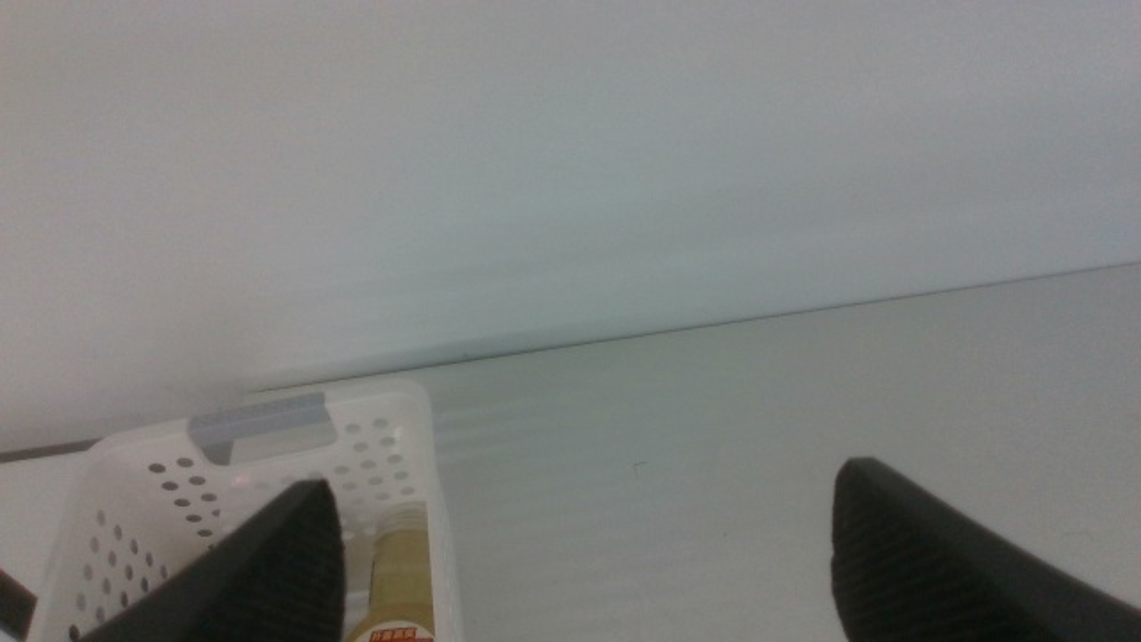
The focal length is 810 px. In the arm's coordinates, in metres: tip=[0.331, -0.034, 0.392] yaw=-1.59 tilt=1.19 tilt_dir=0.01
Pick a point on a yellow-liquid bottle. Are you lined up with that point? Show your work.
Yellow-liquid bottle: at (402, 571)
Spot straight below the gripper: below the picture
Offset right in the picture ~ -0.134 m
Offset up in the picture ~ 0.179 m
Picture right, in the arm's axes = (cos(yaw), sin(yaw)) = (cos(-1.59), sin(-1.59)) = (-0.019, -1.000)
Picture up, in the arm's axes = (-sin(yaw), cos(yaw)) = (1.000, -0.019)
Move = offset right * picture right + offset up * picture up = -0.134 * (-0.019, -1.000) + 0.179 * (1.000, -0.019) = (0.182, 0.131) m
Target = tip + move = (0.331, -0.034) + (0.182, 0.131) = (0.513, 0.097) m
Distance to move = sqrt(0.182**2 + 0.131**2) = 0.224 m
Lined up (within 0.02 m)? 0.224 >= 0.02, so no
